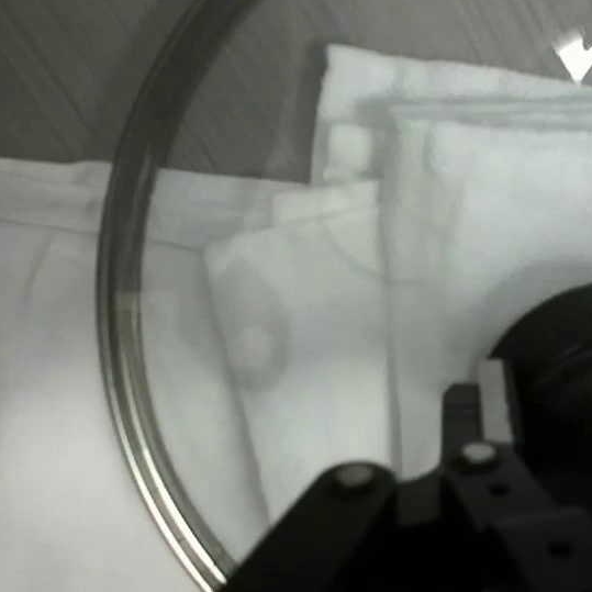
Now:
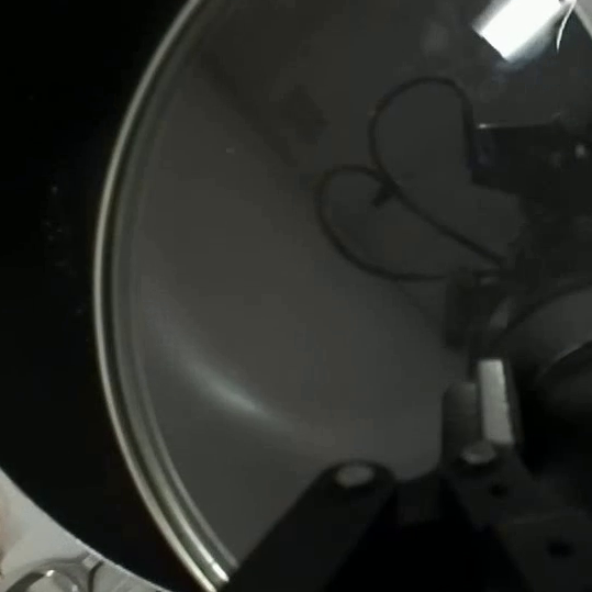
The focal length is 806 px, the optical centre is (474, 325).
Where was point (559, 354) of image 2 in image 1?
moved
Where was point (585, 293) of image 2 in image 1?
moved
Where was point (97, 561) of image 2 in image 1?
out of view
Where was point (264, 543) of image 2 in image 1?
on the gripper
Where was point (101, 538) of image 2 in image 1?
out of view
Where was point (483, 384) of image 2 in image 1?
on the gripper
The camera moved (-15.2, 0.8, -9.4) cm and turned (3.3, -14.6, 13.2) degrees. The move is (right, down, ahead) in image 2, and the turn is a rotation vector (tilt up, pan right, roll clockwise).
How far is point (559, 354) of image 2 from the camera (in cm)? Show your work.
In image 1: it moved, so can't triangulate
Depth ≈ 15.9 cm
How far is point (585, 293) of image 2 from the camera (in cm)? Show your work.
In image 1: it moved, so can't triangulate
Depth ≈ 16.6 cm
